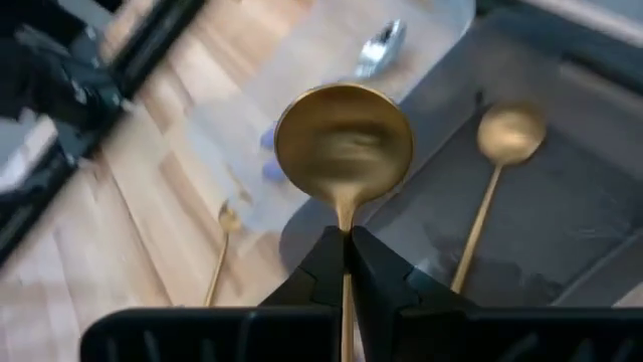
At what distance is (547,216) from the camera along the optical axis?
0.688ft

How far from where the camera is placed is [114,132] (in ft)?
1.514

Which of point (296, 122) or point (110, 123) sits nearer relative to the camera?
point (296, 122)

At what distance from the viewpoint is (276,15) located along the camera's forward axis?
369 mm

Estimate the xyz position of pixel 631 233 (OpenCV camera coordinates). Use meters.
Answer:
(0.183, 0.030, 0.189)

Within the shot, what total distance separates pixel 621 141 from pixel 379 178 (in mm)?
188

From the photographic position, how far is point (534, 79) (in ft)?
0.700

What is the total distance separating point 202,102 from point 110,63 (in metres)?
0.200

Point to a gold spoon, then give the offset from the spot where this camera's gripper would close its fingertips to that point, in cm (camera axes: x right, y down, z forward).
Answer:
(344, 146), offset (-0.2, -3.0, -0.4)

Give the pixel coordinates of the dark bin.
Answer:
[563,202]

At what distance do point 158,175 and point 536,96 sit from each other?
0.387 meters

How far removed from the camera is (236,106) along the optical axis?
363 millimetres

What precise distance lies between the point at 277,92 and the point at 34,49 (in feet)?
1.011

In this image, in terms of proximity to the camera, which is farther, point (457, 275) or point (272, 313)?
point (457, 275)

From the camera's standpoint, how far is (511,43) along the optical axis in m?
0.188

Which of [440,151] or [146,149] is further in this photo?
[146,149]

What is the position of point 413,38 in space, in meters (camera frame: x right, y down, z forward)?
(0.083, -0.125, 0.284)

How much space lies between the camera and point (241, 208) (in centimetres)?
32.5

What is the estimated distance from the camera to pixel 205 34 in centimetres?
41.9
